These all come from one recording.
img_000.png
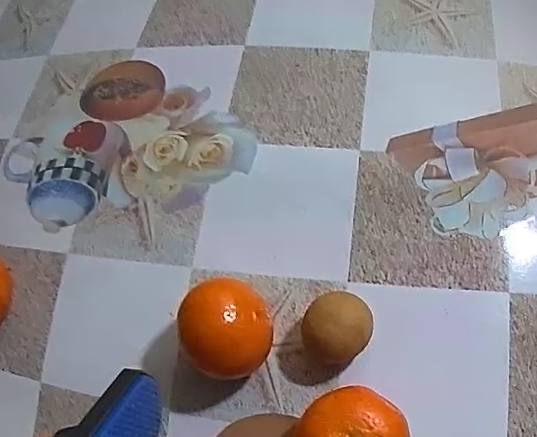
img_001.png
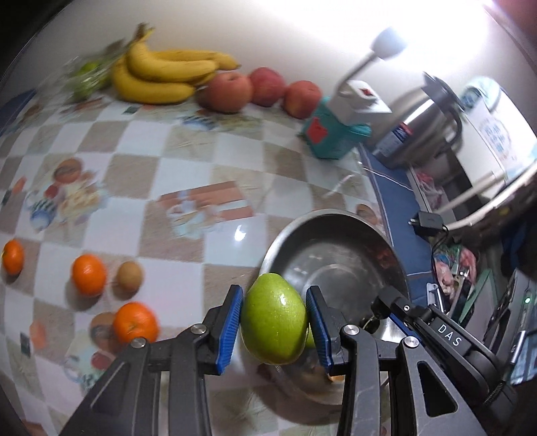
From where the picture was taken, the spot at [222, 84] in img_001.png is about 0.233 meters away.
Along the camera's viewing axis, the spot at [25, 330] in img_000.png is 0.219 meters out.
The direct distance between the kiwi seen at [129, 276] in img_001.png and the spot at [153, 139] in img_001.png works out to 0.178 meters.
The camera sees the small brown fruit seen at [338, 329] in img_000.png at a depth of 0.174 meters.
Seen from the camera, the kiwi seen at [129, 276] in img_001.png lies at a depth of 0.139 meters.
